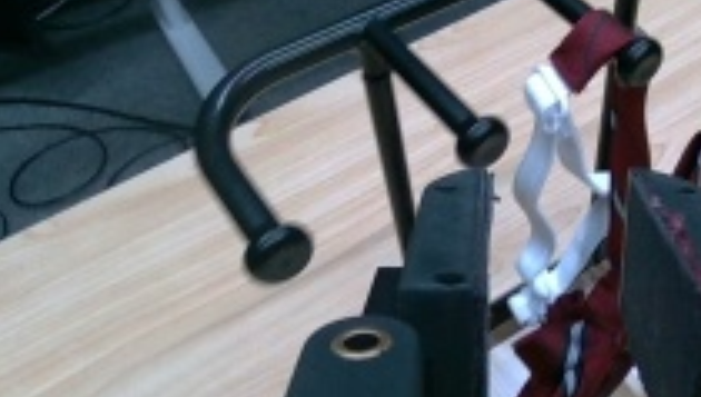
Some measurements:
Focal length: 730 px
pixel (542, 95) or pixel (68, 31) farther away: Pixel (68, 31).
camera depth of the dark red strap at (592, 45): 16.2 centimetres.
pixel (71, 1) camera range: 185.5 centimetres.
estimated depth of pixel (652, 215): 8.8 centimetres.
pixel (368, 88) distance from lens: 19.6 centimetres.
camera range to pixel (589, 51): 16.3 centimetres.
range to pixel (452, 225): 8.8 centimetres.
